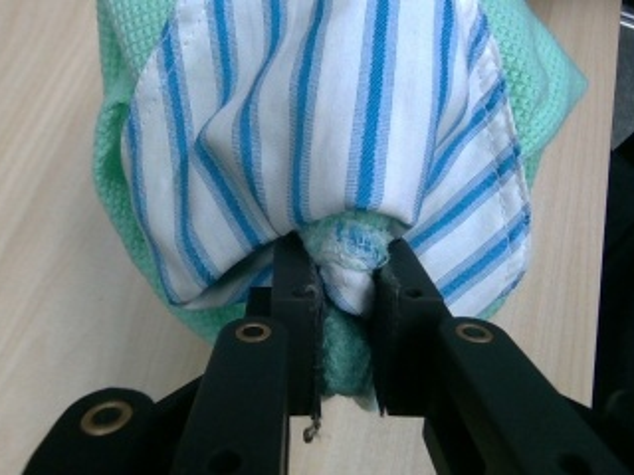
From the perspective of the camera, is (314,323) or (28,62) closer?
(314,323)

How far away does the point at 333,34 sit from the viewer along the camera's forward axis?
0.078 meters

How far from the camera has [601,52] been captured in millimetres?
278

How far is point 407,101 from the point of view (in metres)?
0.080

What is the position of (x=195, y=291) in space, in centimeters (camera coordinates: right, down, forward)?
(-2.9, 1.3, 10.0)

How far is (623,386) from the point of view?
275mm

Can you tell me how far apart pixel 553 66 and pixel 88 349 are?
20.1 centimetres

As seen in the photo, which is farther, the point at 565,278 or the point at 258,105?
the point at 565,278

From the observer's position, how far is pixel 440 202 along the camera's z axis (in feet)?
0.316

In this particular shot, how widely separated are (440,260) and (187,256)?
2.27 inches

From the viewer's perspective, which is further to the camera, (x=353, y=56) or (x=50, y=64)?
(x=50, y=64)

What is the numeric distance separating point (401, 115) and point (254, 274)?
51 millimetres

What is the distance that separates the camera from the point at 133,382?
0.186 m

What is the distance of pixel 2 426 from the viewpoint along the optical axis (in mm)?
174

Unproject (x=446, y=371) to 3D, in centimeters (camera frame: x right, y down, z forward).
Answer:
(2.0, 2.1, 6.8)

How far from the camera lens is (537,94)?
10.1 centimetres

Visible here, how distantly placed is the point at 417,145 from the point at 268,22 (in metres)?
0.041
